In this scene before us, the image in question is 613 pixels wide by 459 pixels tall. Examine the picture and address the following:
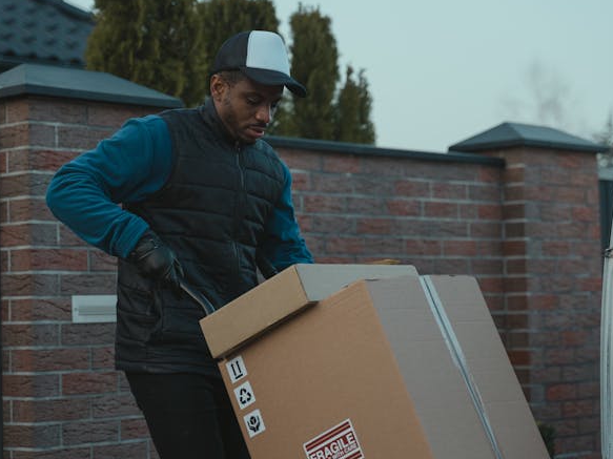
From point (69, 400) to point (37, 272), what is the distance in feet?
1.77

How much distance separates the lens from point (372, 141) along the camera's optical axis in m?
13.0

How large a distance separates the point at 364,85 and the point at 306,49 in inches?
26.5

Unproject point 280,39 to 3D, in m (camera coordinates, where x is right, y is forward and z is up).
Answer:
(-0.08, 3.71, 0.55)

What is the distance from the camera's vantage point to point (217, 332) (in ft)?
11.3

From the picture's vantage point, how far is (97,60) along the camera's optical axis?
9.25m

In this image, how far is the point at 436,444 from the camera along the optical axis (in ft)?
10.5

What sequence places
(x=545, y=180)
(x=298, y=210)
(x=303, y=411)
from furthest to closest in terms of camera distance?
(x=545, y=180) > (x=298, y=210) > (x=303, y=411)

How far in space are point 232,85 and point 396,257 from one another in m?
3.26

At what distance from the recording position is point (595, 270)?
7.61 metres

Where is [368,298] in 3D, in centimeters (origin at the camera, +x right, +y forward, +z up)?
(16, 326, -17)

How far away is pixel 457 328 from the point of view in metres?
3.50

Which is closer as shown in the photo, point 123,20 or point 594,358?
point 594,358

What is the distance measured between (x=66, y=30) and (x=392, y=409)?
36.6ft

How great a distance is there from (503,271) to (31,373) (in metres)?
3.13

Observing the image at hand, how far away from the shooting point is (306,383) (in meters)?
3.34

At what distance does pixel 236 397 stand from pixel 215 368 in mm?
199

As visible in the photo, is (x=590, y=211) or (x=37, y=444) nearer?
(x=37, y=444)

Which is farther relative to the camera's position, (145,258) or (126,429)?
(126,429)

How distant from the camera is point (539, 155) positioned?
7403mm

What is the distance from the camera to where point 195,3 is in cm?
967

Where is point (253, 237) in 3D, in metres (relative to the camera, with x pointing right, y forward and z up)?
(-0.16, 3.87, -0.03)

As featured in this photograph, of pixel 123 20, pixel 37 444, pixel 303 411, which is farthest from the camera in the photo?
pixel 123 20
